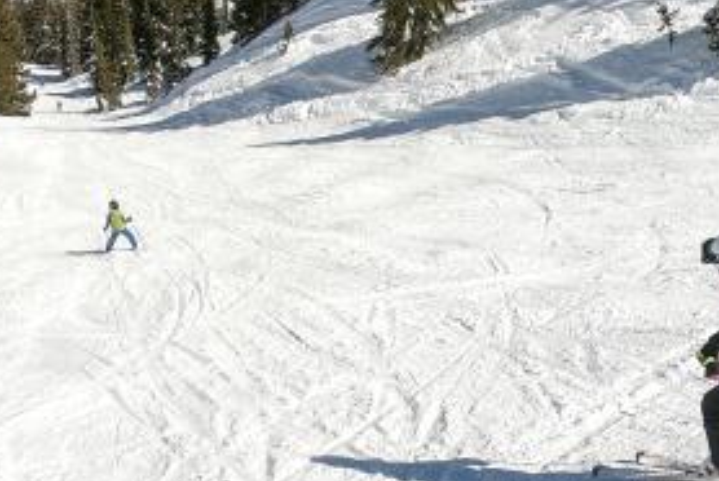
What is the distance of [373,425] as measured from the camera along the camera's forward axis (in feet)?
30.4

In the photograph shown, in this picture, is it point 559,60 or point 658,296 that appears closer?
point 658,296

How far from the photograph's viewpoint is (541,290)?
13.5m

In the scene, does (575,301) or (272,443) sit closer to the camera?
(272,443)

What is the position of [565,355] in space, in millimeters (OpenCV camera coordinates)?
(2520, 1481, 10984)

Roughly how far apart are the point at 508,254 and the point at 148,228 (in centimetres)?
863

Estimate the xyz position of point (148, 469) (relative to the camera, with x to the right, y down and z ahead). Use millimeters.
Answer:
(-2233, 2441, 8378)

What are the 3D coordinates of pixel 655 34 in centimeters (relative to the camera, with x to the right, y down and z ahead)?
(962, -679, 3046)

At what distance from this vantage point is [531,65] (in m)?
30.8

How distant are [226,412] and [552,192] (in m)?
11.6

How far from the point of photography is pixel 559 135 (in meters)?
24.1

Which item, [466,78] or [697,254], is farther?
[466,78]

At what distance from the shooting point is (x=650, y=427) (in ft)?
29.6

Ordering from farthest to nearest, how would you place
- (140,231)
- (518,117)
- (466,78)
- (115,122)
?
(115,122)
(466,78)
(518,117)
(140,231)

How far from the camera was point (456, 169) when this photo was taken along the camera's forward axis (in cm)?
2210

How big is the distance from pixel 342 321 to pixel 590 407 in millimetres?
4191

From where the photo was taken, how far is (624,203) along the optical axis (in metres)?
18.1

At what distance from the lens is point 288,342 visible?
1197 centimetres

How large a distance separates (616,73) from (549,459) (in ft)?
73.1

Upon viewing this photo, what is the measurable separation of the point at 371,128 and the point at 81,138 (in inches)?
451

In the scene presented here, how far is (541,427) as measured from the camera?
9038mm

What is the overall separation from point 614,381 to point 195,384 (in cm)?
510

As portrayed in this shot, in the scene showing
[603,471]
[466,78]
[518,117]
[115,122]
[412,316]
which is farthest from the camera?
[115,122]
